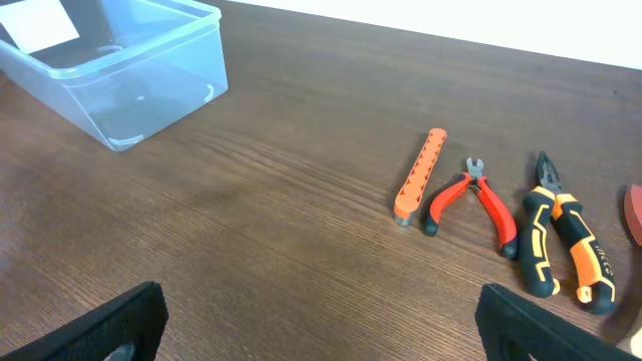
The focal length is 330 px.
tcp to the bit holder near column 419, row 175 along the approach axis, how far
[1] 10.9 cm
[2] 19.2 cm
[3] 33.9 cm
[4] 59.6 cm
[2]
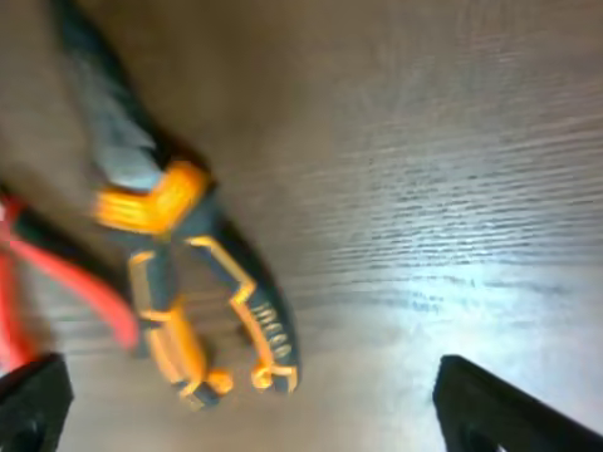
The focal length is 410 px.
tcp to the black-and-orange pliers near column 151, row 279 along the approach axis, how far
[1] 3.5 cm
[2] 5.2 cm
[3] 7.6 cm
[2]
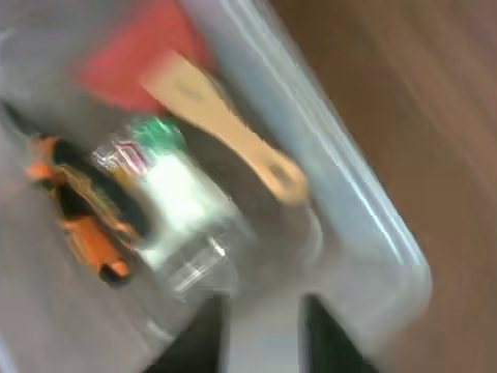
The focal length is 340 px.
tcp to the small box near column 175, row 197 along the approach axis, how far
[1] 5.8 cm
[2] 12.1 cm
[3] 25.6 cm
[2]
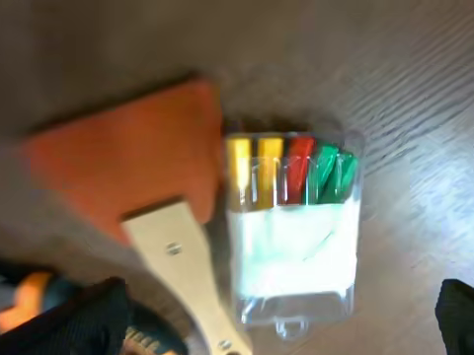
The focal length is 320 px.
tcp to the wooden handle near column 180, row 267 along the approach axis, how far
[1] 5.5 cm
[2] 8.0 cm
[2]
